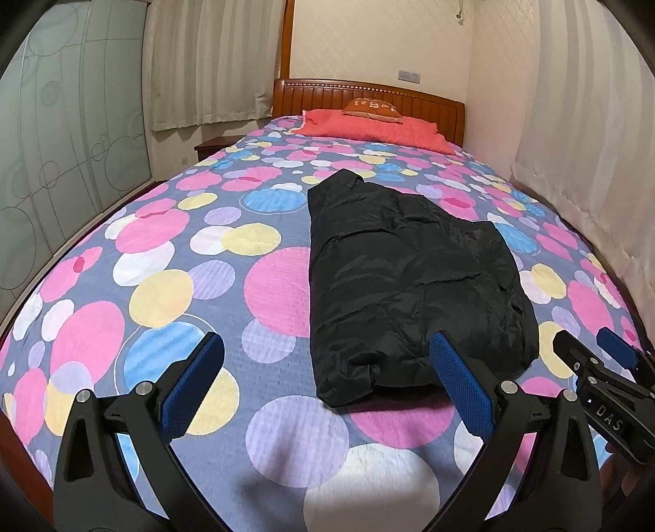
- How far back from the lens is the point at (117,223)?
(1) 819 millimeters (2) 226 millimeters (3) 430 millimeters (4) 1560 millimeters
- 3
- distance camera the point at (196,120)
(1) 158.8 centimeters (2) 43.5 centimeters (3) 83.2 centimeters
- 1
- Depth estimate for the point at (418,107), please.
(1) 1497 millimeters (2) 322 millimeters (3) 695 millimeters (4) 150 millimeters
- 1
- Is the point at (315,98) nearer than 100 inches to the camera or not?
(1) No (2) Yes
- 2
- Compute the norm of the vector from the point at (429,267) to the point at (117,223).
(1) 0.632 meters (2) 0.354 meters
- 1
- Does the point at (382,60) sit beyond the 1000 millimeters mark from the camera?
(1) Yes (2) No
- 1
